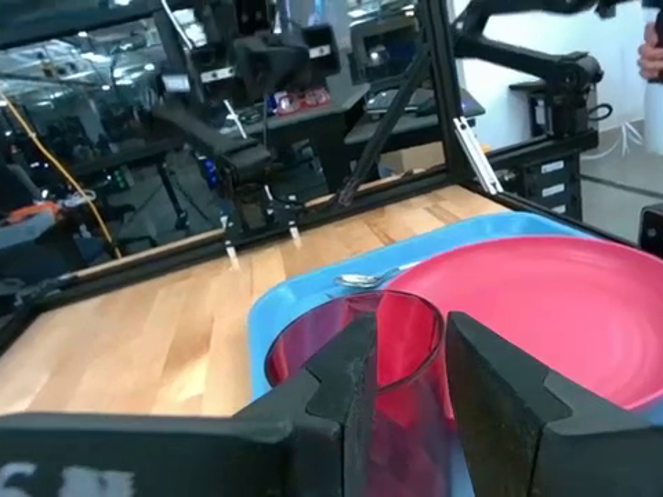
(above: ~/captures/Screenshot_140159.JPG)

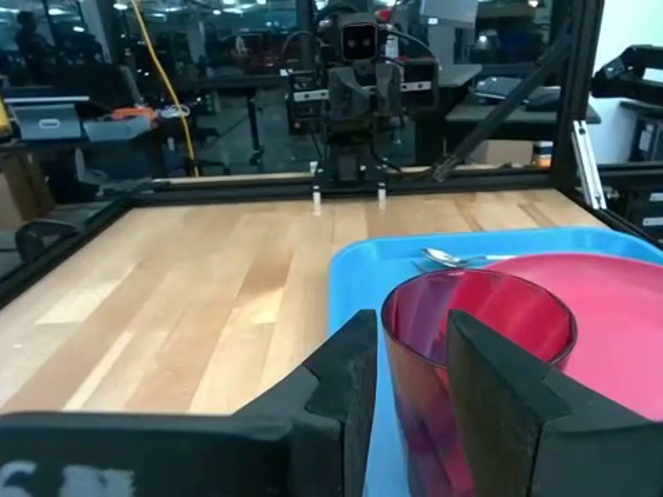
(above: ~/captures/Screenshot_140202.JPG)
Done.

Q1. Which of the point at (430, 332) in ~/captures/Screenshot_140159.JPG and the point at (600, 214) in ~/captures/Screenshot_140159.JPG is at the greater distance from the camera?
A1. The point at (600, 214) in ~/captures/Screenshot_140159.JPG lies farther out.

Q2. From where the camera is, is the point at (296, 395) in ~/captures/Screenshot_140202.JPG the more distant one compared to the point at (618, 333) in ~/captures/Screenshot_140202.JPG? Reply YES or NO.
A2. NO.

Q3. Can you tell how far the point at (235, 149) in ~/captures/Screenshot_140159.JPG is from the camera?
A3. It's about 71.8 cm away.

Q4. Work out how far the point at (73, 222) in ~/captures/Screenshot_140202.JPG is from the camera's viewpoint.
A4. The point at (73, 222) in ~/captures/Screenshot_140202.JPG sits about 66.4 cm away.

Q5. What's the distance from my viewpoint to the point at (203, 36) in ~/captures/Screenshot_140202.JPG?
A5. The depth is 358.5 cm.

